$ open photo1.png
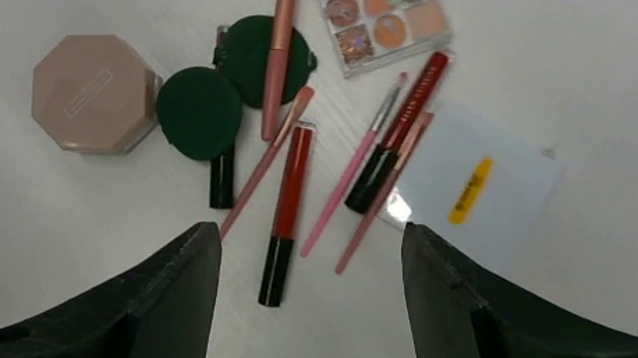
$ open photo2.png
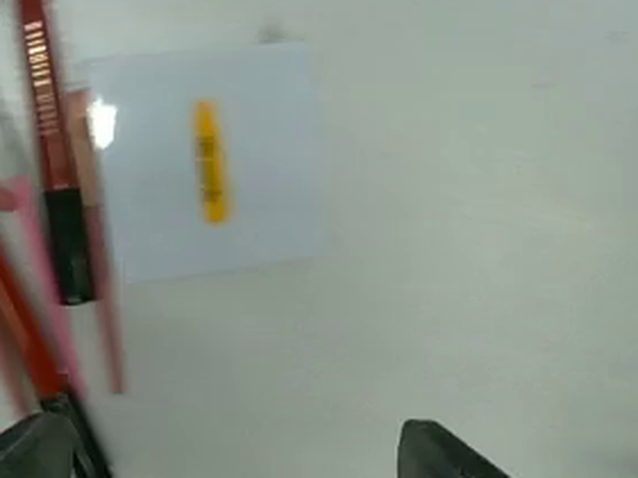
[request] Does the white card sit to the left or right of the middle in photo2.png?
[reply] left
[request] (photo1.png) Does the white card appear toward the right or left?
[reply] right
